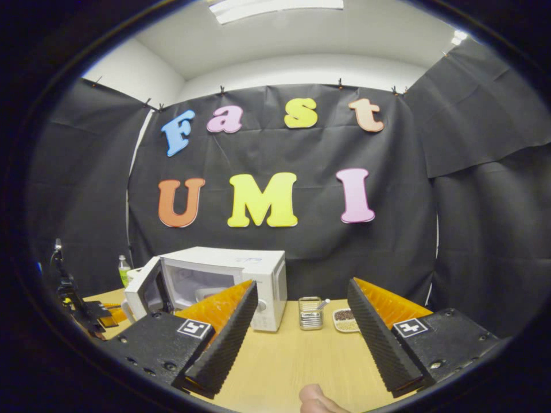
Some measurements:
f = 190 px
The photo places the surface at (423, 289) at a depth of 60.6 cm.
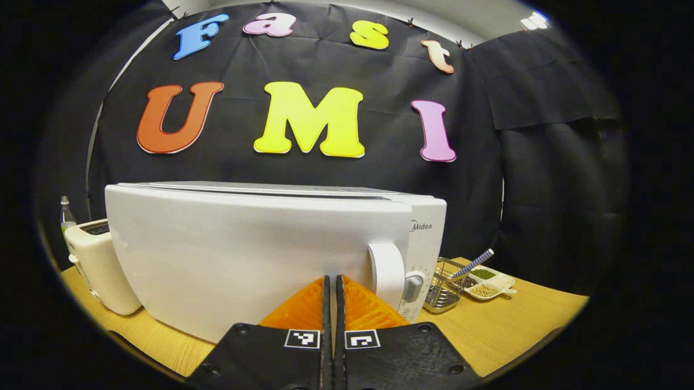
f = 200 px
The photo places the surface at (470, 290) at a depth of 31.4 cm.
